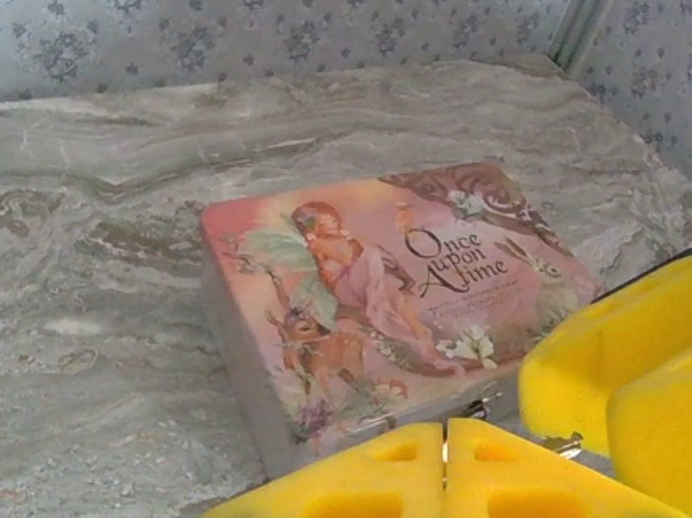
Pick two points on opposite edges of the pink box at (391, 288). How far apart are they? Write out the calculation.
Real size ~ 24.8 cm
Edges: (223, 348), (552, 231)
Size in the image = sqrt((552 - 223)**2 + (348 - 231)**2) = 349 px
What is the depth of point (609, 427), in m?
0.091
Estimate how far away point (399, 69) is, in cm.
76.5
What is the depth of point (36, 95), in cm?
55.9
